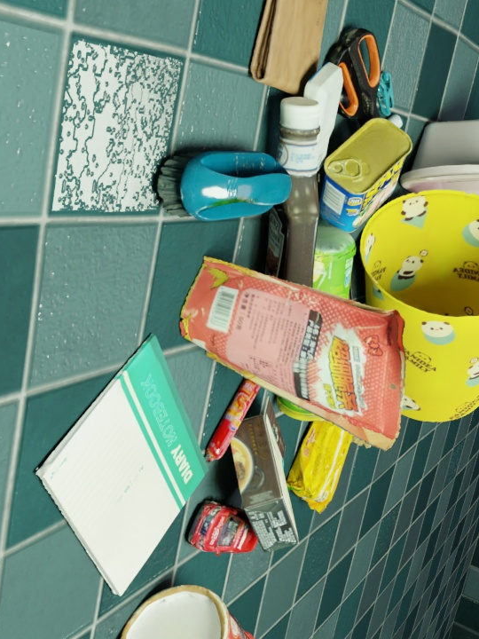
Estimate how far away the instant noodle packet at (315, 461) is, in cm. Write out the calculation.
Opposite edges: (334, 424), (304, 501)
True size across the line of sight: about 11.0 cm
Size in the image = sqrt((334 - 304)^2 + (501 - 424)^2) = 83 px
Focal length: about 810 px
Distance = focal length * true size / size in the image = 810 * 11.0 / 83 = 107.3 cm
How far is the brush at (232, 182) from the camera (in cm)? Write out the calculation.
Opposite edges: (155, 186), (291, 186)
True size across the line of sight: about 11.1 cm
Size in the image = 291 - 155 = 136 px
Distance = focal length * true size / size in the image = 810 * 11.1 / 136 = 66.1 cm
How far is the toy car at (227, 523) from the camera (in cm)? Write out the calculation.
Opposite edges: (187, 540), (258, 540)
True size across the line of sight: about 7.6 cm
Size in the image = 258 - 187 = 71 px
Distance = focal length * true size / size in the image = 810 * 7.6 / 71 = 86.7 cm
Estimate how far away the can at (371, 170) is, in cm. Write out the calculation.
Opposite edges: (402, 129), (321, 217)
True size across the line of sight: about 12.9 cm
Size in the image = sqrt((402 - 321)^2 + (217 - 129)^2) = 120 px
Distance = focal length * true size / size in the image = 810 * 12.9 / 120 = 87.1 cm
